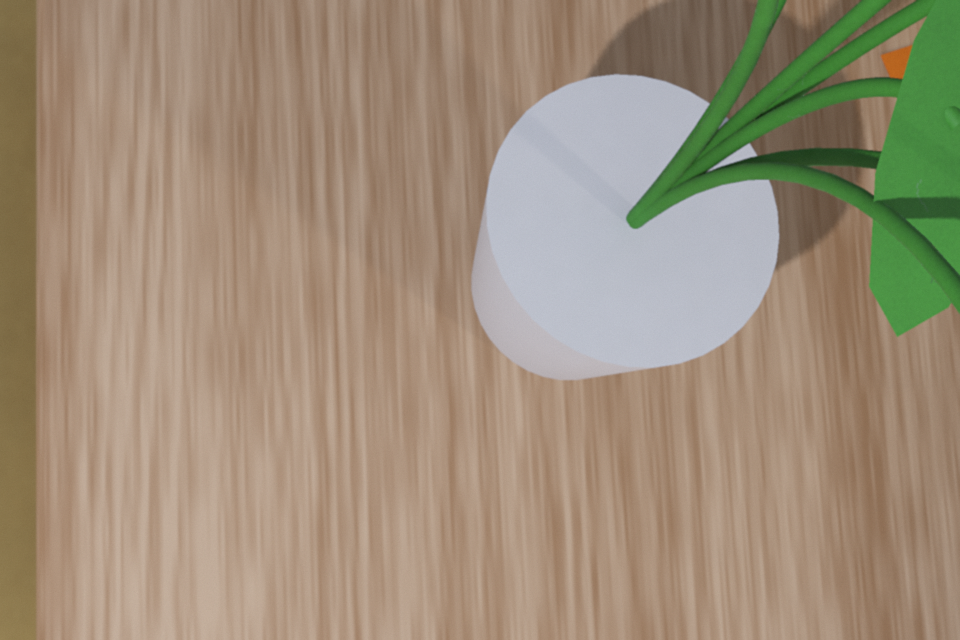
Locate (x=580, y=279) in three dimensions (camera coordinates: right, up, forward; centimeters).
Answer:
(2.6, 1.1, 54.3)

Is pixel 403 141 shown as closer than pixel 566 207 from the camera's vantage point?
No

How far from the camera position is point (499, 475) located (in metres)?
0.601

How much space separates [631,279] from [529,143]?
4.5 cm

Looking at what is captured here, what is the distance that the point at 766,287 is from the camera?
0.554 m

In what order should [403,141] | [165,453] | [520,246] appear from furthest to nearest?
[403,141], [165,453], [520,246]

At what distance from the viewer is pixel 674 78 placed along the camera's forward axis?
0.644 meters

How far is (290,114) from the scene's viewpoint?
61.3cm

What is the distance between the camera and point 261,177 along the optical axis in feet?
1.991

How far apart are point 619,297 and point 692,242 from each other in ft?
0.086

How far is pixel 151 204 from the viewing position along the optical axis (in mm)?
598

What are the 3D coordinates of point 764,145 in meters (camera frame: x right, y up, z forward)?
(0.089, 0.054, 0.645)

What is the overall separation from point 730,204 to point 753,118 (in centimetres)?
8.9

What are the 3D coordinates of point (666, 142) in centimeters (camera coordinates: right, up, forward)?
(5.0, 4.8, 55.8)

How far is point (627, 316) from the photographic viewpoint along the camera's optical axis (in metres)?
0.544

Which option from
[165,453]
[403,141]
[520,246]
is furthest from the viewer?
[403,141]

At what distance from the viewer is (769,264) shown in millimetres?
556

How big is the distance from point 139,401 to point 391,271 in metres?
0.083

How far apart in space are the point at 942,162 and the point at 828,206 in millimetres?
245

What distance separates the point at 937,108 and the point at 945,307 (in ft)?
0.128

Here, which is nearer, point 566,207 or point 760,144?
point 566,207

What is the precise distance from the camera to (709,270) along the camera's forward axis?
0.552 meters
